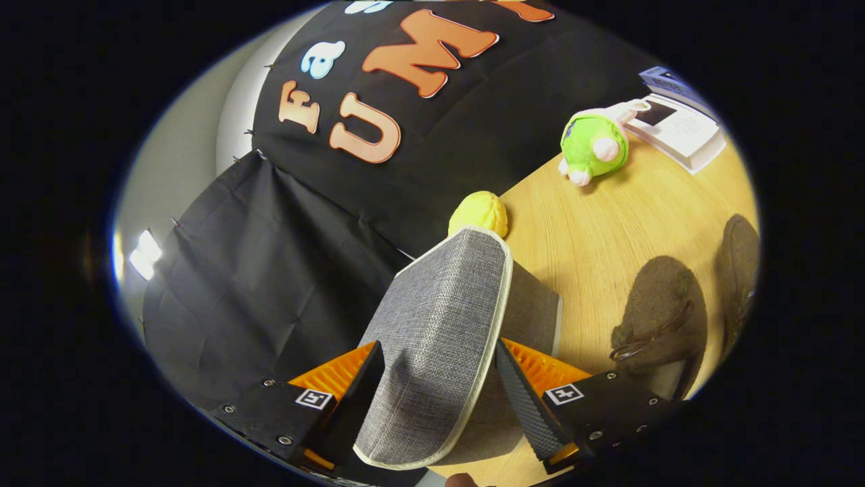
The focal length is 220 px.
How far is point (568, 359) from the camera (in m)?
0.19
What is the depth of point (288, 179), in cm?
91.1
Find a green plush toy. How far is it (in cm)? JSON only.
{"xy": [592, 136], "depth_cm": 22.1}
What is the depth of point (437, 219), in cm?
92.8
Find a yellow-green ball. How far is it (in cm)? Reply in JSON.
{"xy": [478, 212], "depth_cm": 45.8}
